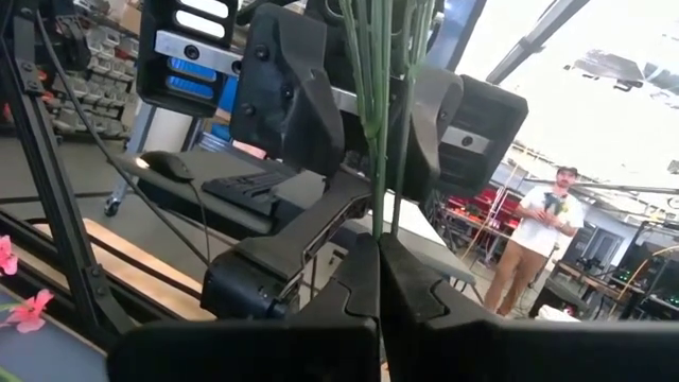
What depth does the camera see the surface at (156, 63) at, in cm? ~15.2 cm
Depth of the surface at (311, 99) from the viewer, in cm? ~11.3 cm
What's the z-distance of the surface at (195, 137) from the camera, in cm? ~287.5 cm
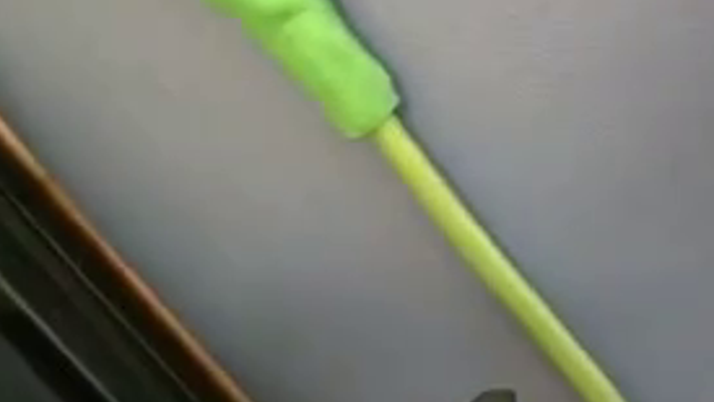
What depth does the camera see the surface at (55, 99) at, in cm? ~14.5 cm
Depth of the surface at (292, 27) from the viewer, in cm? ~12.0 cm
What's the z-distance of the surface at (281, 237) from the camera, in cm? ~13.8 cm
